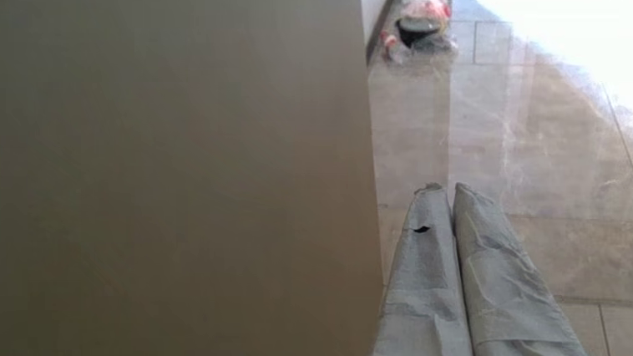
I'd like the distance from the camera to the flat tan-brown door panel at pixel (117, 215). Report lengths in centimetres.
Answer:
23.6cm.
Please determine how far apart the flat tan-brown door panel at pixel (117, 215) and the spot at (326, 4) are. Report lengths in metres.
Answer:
That's roughly 0.390m.
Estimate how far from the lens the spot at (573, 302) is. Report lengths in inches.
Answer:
Roughly 36.5in.
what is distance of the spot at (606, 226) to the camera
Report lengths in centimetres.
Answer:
Approximately 107.7cm.
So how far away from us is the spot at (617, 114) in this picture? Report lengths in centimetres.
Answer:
Depth: 144.5cm.
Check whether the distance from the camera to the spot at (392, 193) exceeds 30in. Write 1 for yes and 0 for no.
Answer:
1
